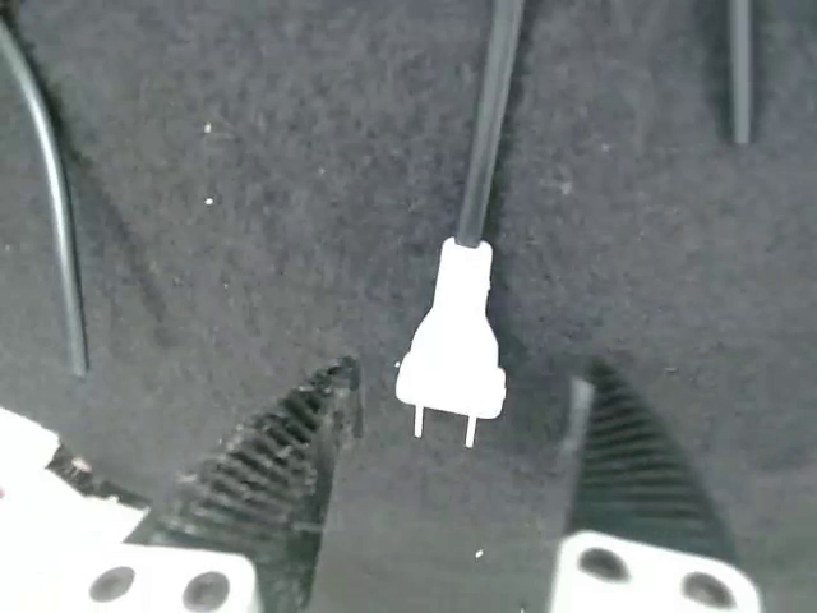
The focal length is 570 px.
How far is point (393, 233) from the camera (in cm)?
11.8
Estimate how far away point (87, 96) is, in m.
0.116
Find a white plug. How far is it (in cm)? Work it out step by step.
Position in the image: (449, 373)
Opposite edges: (446, 411), (476, 248)
Span in pixels = √((476 - 446)² + (411 - 248)²) = 166 px
Physical span ≈ 3.5 cm
Depth = focal length · physical span / span in pixels = 570 · 3.5 / 166 = 12.0 cm
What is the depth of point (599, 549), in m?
0.078
